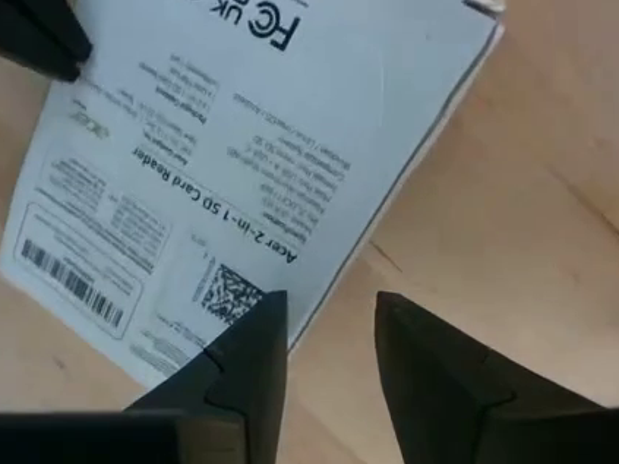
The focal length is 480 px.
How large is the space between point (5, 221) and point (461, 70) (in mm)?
137

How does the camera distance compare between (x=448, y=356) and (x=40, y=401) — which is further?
(x=40, y=401)

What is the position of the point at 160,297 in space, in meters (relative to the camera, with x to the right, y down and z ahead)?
(-0.039, 0.017, 0.124)

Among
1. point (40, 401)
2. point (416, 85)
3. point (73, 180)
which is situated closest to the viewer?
point (416, 85)

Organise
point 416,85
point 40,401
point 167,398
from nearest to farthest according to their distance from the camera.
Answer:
1. point 167,398
2. point 416,85
3. point 40,401

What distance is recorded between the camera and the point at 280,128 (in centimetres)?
10.6

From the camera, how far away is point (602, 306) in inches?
4.40

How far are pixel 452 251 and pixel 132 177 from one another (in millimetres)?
81

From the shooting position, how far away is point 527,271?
0.372 ft

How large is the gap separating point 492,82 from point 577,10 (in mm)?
20

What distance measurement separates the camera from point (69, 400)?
15.7 centimetres

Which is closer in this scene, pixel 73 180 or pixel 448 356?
pixel 448 356

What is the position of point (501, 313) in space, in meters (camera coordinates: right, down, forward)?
(0.047, 0.020, 0.117)

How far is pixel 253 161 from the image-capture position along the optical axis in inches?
4.30

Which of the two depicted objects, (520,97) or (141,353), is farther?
(141,353)

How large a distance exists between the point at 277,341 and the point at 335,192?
39mm

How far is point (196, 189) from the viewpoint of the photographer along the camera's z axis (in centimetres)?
11.4

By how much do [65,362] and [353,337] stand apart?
0.316ft

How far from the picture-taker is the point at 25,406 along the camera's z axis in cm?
16.2

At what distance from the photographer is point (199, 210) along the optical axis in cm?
11.5

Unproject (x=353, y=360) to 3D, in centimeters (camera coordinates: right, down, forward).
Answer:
(1.2, 3.5, 13.0)

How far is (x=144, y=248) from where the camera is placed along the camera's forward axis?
4.77 inches

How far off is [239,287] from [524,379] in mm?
70
